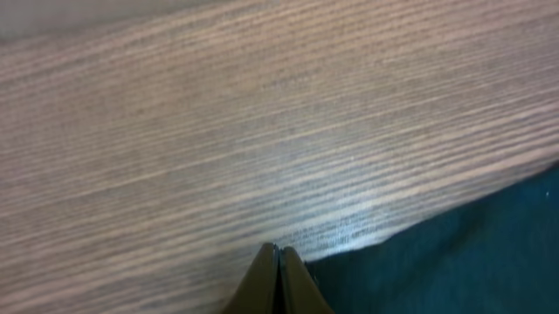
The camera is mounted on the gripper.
Depth to the point at (304, 112), please.
Answer: Its depth is about 5.9 in.
Can you tell how far the point at (23, 171) is from the camera?
Answer: The point at (23, 171) sits about 5.4 in away.
Does the point at (54, 27) lie farther from the camera than the point at (193, 111)? (Y/N)
Answer: Y
What is the distance between the camera and the point at (445, 292)?
Answer: Somewhere near 4.2 in.
I'm checking: the point at (544, 243) further than 3 in from the camera? (Y/N)
Answer: Y
How much is the distance from the point at (304, 112) to the point at (544, 243)?
Answer: About 4.6 in, straight-line.
